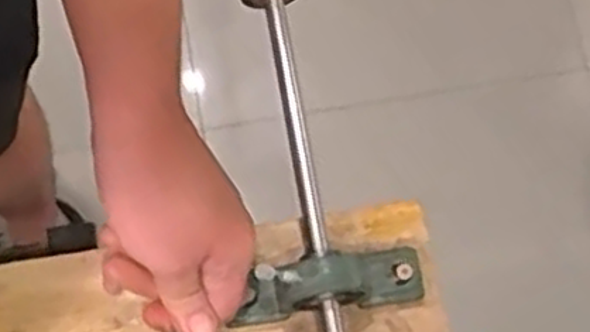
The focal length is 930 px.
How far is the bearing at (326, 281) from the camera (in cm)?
55.0
